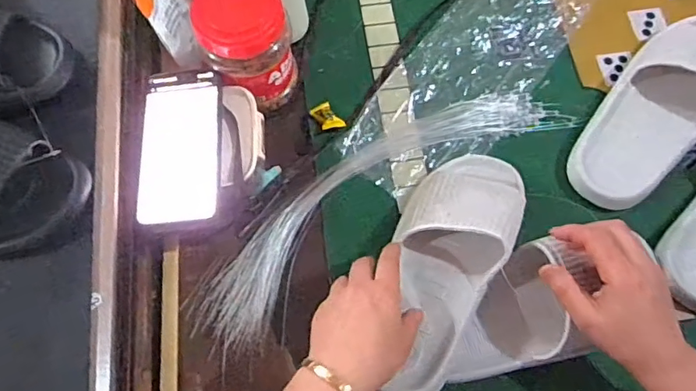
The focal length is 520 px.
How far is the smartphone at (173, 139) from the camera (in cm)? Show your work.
Edge pixels: (182, 72), (179, 226)
Physical size parallel to the image plane ≈ 14.7 cm
Apparent size = √((182 - 179)² + (226 - 72)²) = 154 px
Distance = focal length · physical size / apparent size = 520 · 14.7 / 154 = 49.6 cm
